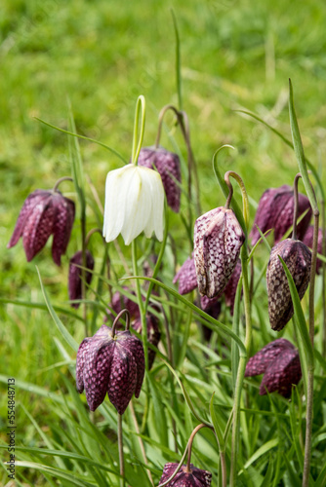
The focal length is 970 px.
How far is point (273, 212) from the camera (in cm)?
56.8
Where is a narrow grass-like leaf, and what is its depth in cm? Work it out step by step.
Position in the image: (299, 316)
Edges: (279, 255), (312, 365)
Apparent size = √((312 - 279)² + (365 - 255)²) = 115 px
Actual size ≈ 5.2 cm
Distance from the camera = focal length · actual size / apparent size = 970 · 5.2 / 115 = 43.9 cm
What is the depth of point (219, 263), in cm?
44.2
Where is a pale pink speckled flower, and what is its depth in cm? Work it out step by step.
Position in the image: (216, 249)
Edges: (210, 297), (222, 206)
Apparent size = √((222 - 210)² + (297 - 206)²) = 92 px
Actual size ≈ 4.2 cm
Distance from the camera = focal length · actual size / apparent size = 970 · 4.2 / 92 = 44.3 cm
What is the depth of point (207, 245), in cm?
44.1
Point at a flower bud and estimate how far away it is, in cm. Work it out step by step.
Position in the image: (280, 280)
Edges: (275, 329), (295, 241)
Apparent size = √((295 - 275)² + (329 - 241)²) = 90 px
Actual size ≈ 4.3 cm
Distance from the camera = focal length · actual size / apparent size = 970 · 4.3 / 90 = 46.3 cm
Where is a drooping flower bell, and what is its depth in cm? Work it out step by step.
Position in the image: (110, 366)
Edges: (94, 410), (123, 310)
Apparent size = √((123 - 94)² + (410 - 310)²) = 104 px
Actual size ≈ 5.1 cm
Distance from the camera = focal length · actual size / apparent size = 970 · 5.1 / 104 = 47.6 cm
